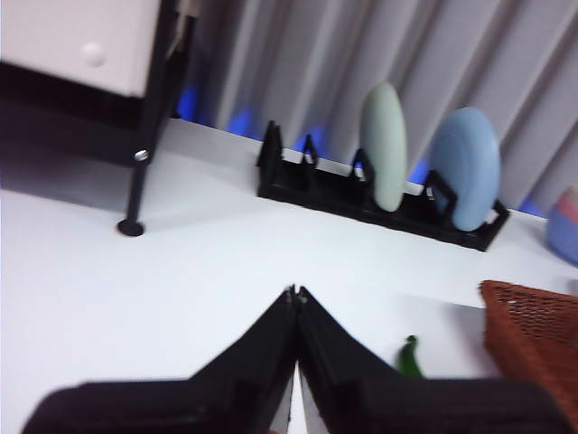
**Question:** Up-down offset from the TCP line to the cucumber at 411,357, per the wrist camera? Use a full sentence.
**Answer:** On the wrist cam picture, the cucumber at 411,357 is away from where the fingers aim, vertically, by 195mm down.

**Question:** Tell me how much farther the gripper must advance to line up with the cucumber at 411,357. Use a full sentence.
**Answer:** The forward offset of the cucumber at 411,357 from the gripper's fingertips along the gripper's axis is 211mm.

**Question:** Give the lateral move that would center the gripper on the cucumber at 411,357. Use a full sentence.
**Answer:** The arm's lateral step to align the jaws with the cucumber at 411,357 is 112mm to the right.

